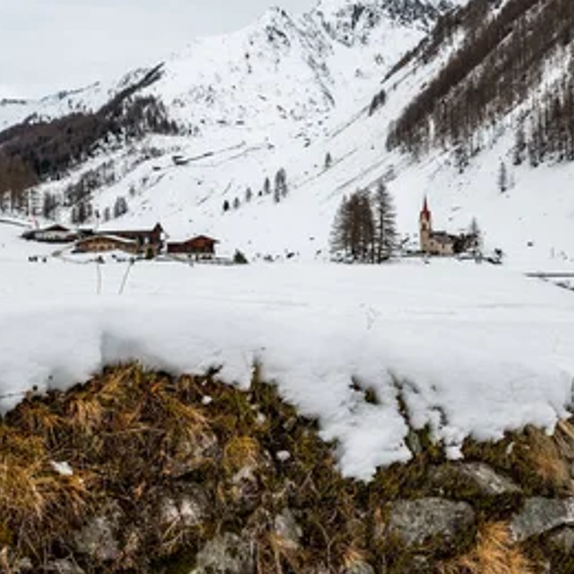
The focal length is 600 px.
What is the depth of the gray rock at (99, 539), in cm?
339.6
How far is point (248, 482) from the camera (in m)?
3.838
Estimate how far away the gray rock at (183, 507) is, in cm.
362.1
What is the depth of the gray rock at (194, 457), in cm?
378.5
